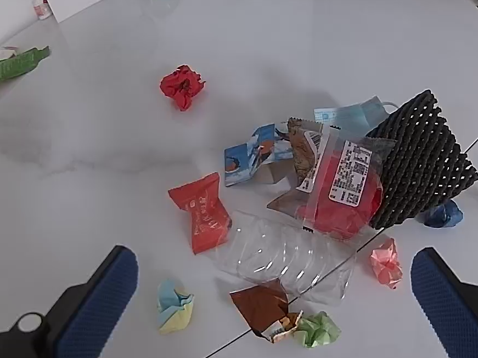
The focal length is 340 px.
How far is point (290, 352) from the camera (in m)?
0.29
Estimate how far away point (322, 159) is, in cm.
29.4
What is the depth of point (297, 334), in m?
0.29
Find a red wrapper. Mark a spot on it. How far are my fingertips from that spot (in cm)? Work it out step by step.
Where the fingertips would meet: pixel (273, 250), depth: about 13.1 cm
Red wrapper: pixel (198, 198), depth: about 34.6 cm
Forward = object depth - fingertip depth = 34.6 - 13.1 = 21.5 cm
Right of the fingertips: about -7.8 cm
Down from the fingertips: about 0.4 cm
Distance = sqrt(forward^2 + right^2 + down^2) = sqrt(21.5^2 + (-7.8)^2 + 0.4^2) = 22.9 cm
